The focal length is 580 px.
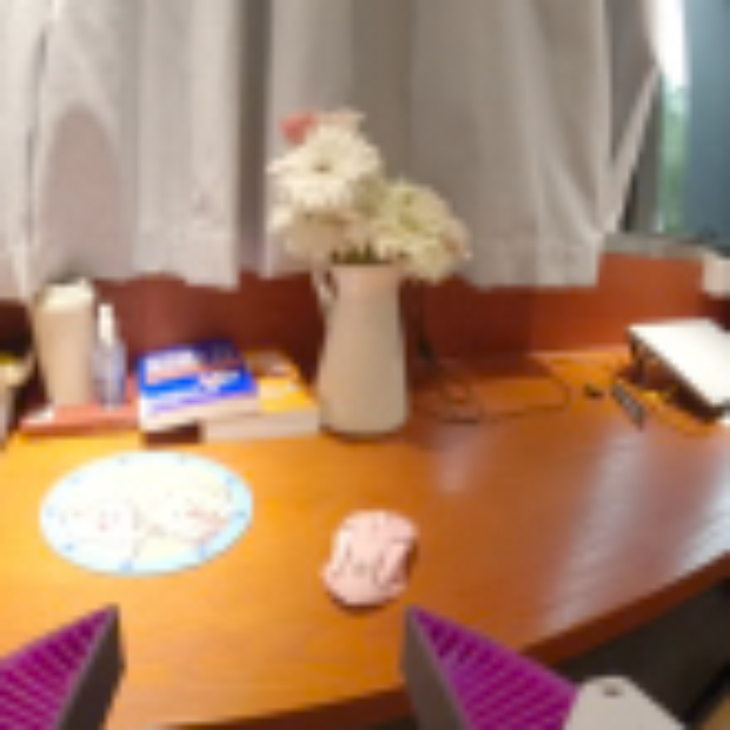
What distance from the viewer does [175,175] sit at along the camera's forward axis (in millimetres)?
732

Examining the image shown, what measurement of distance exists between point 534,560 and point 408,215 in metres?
0.385

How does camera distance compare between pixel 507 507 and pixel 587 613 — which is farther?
pixel 507 507

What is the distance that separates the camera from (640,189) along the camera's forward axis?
1046mm

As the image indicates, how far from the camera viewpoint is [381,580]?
0.453 meters

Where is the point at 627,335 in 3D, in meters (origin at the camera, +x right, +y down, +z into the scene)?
(0.489, -0.058, 0.994)

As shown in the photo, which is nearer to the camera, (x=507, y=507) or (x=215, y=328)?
(x=507, y=507)

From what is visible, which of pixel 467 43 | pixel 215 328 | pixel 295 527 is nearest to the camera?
pixel 295 527

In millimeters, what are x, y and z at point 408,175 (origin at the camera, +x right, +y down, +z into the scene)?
(74, -290, 864)

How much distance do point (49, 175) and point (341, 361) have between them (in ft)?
1.368

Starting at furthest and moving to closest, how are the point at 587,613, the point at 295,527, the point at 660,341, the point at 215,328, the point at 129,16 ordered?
1. the point at 660,341
2. the point at 215,328
3. the point at 129,16
4. the point at 295,527
5. the point at 587,613

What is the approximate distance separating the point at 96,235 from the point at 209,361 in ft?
0.760

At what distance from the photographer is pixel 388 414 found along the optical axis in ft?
2.425

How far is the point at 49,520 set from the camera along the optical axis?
0.502 m

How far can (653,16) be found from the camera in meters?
0.878

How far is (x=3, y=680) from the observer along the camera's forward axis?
91 millimetres

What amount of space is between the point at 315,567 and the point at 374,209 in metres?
0.370

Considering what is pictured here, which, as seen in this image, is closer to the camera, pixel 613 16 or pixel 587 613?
pixel 587 613

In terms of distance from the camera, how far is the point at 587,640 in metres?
0.458

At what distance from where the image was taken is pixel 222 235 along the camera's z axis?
0.654m

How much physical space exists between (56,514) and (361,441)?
37.2cm

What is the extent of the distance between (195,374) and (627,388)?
723 mm

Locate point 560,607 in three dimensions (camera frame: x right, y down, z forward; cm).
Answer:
(18.3, 21.0, 46.6)
